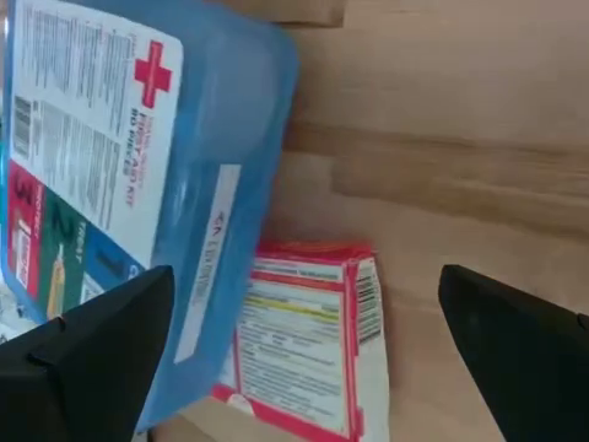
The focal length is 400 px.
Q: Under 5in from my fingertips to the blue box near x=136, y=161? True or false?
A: True.
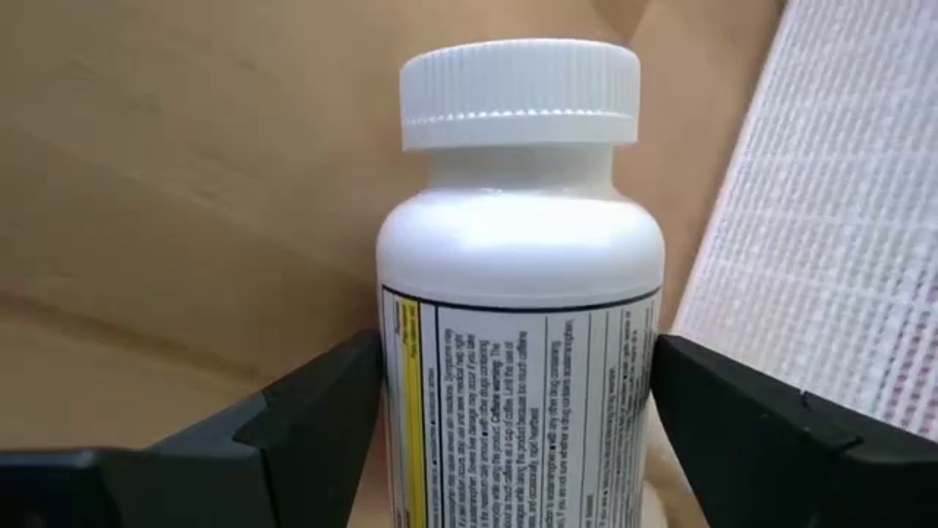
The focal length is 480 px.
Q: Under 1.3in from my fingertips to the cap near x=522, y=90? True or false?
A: False.
